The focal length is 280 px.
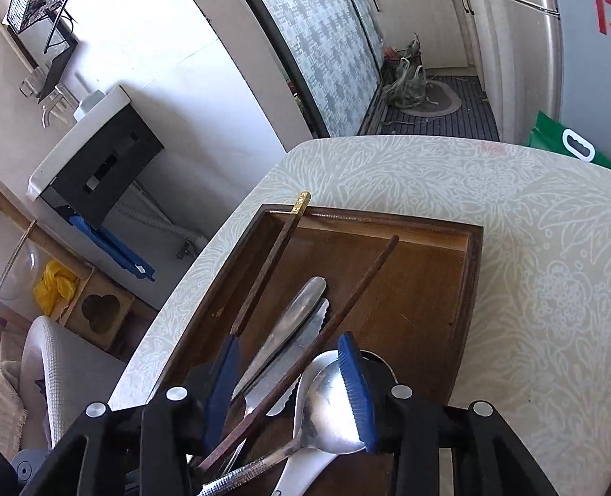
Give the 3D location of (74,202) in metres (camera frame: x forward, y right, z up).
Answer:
(0.553, -0.605, 0.135)

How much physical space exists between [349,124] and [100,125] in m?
0.888

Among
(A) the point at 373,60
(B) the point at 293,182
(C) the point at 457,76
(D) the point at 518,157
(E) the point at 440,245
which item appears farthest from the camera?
(C) the point at 457,76

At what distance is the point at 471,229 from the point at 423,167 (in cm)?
11.0

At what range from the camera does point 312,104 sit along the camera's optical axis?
0.792 meters

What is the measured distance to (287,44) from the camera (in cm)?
65.8

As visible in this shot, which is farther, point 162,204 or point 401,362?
point 162,204

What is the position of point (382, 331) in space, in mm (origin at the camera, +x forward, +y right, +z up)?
(161, 47, -50)

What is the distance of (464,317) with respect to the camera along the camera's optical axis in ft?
0.418

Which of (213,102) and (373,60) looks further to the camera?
(373,60)

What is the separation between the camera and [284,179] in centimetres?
31.3

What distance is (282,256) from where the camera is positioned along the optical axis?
225mm

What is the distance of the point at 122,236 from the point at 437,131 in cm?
147.9

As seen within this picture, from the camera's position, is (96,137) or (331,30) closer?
(96,137)

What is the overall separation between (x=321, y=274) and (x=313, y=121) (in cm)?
74.2

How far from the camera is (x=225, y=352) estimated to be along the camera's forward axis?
0.313 feet

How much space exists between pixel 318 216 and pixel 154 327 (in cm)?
19.7

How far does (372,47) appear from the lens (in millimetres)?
1304

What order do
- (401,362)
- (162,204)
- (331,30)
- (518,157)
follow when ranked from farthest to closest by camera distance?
(162,204) → (331,30) → (518,157) → (401,362)

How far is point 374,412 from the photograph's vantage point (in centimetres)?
7.0

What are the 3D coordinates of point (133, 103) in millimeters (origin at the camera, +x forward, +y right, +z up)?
(622, -482, 426)

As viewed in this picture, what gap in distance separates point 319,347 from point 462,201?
0.162m

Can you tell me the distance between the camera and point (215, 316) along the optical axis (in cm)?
20.5
